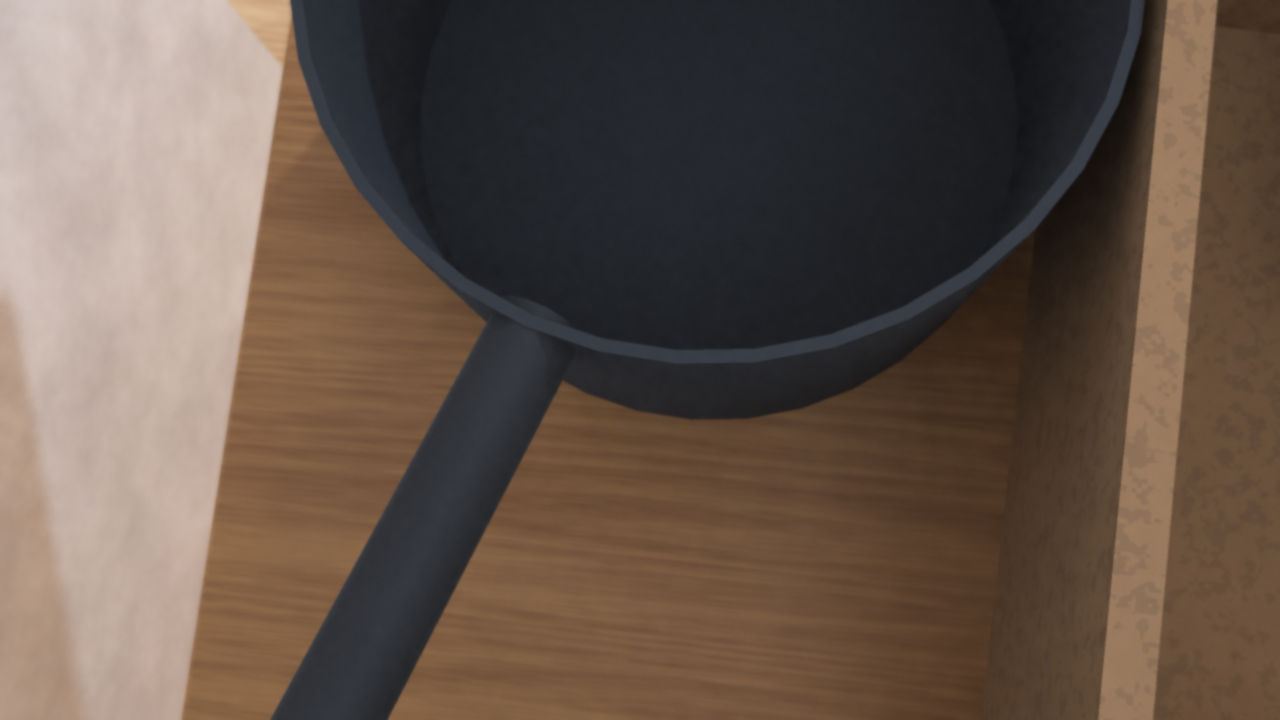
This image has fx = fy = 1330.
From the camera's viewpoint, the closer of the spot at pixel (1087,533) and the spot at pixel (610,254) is the spot at pixel (1087,533).
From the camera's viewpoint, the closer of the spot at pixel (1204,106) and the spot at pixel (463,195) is the spot at pixel (1204,106).
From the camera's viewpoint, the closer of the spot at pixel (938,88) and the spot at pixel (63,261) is the spot at pixel (938,88).
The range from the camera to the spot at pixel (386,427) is 411 millimeters.
